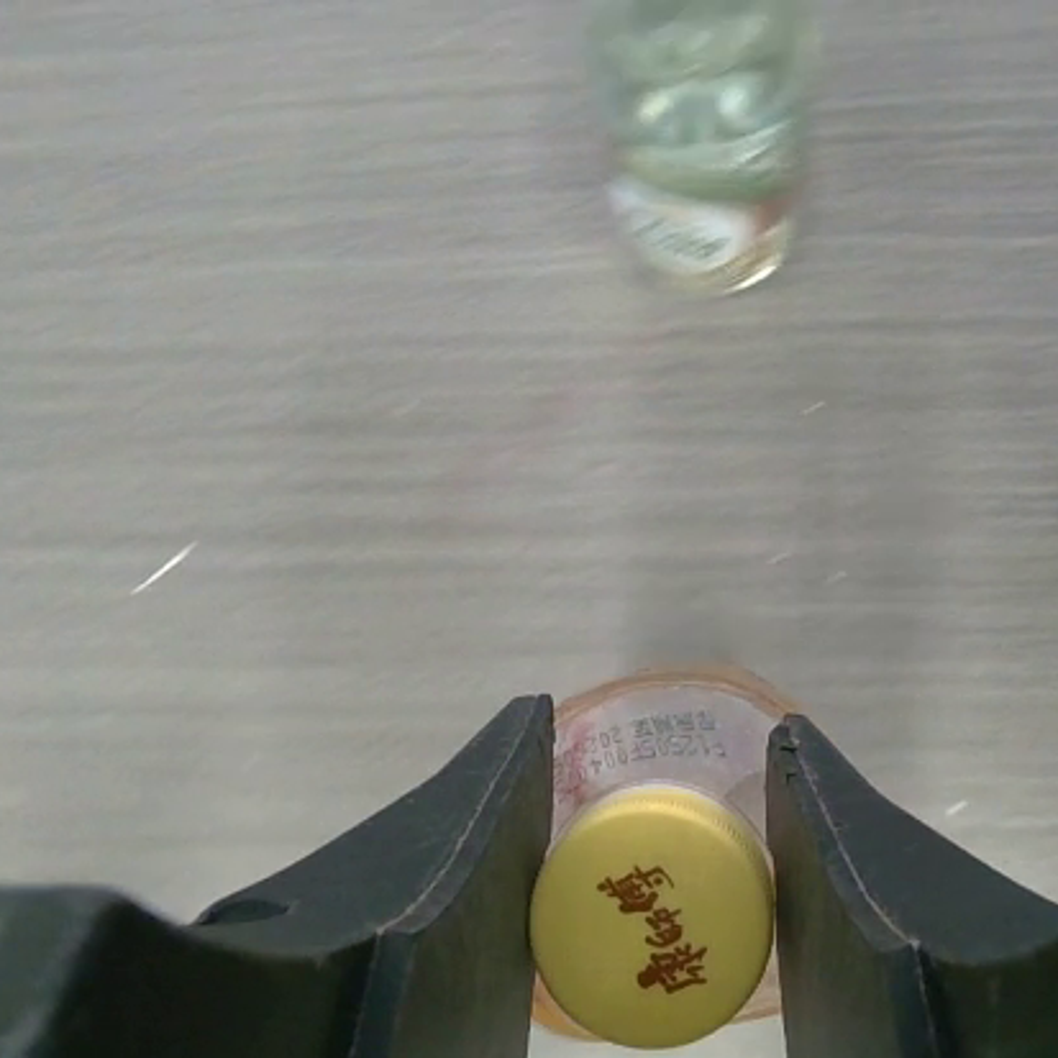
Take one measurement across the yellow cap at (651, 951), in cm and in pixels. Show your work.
True size ≈ 3.1 cm
Edges: (651, 787), (651, 1046)
Size in the image = 1046 - 787 = 259 px
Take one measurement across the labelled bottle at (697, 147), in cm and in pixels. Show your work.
True size ≈ 5.5 cm
Edges: (613, 147), (800, 147)
Size in the image = 800 - 613 = 187 px
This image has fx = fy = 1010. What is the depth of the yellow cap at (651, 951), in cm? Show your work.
Depth = focal length × true size / size in the image = 1010 × 3.1 / 259 = 12.1 cm
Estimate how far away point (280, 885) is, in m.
0.082
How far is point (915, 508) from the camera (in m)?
0.362
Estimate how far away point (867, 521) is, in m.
0.363
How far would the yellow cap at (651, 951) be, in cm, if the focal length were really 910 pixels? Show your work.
Depth = focal length × true size / size in the image = 910 × 3.1 / 259 = 10.9 cm
